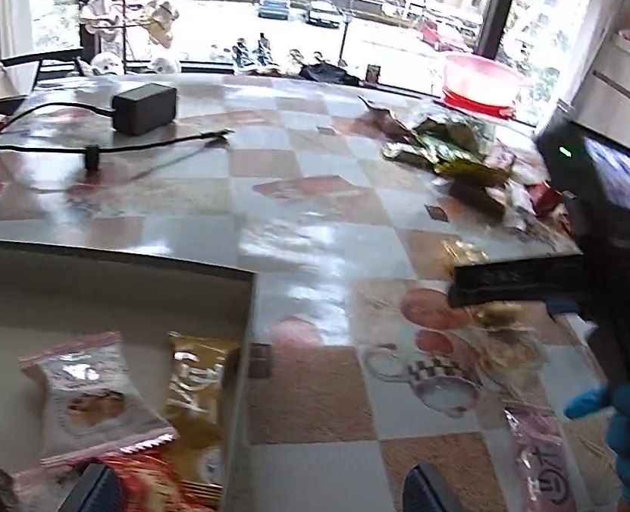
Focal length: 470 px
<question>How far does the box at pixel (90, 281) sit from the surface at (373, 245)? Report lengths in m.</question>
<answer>The box at pixel (90, 281) lies at a distance from the surface at (373, 245) of about 0.204 m.</answer>
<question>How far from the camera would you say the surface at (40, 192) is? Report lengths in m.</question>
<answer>The surface at (40, 192) sits 0.338 m from the camera.</answer>
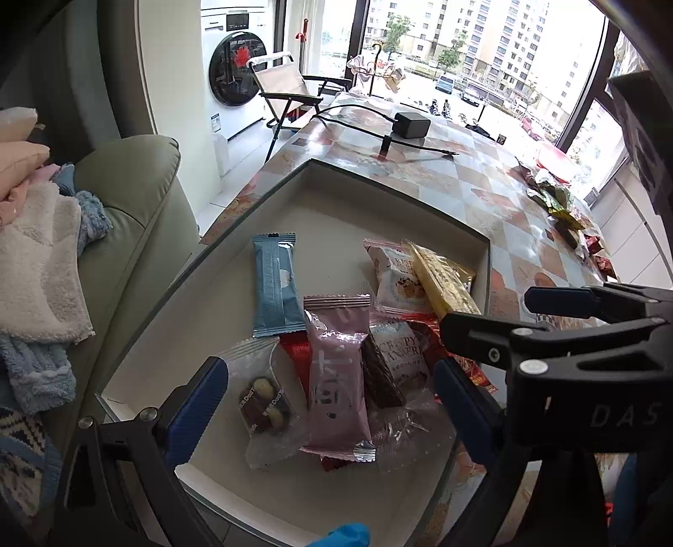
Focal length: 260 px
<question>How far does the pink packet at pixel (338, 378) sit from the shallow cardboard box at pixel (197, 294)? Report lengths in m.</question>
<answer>The pink packet at pixel (338, 378) lies at a distance from the shallow cardboard box at pixel (197, 294) of about 0.119 m.</answer>
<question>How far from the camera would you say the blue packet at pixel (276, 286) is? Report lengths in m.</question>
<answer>The blue packet at pixel (276, 286) sits 0.177 m from the camera.</answer>
